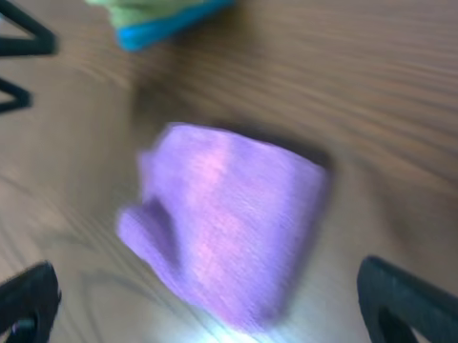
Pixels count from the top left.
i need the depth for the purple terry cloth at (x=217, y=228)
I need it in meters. roughly 0.227 m
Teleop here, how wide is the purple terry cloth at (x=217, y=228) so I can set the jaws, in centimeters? roughly 14.1 cm
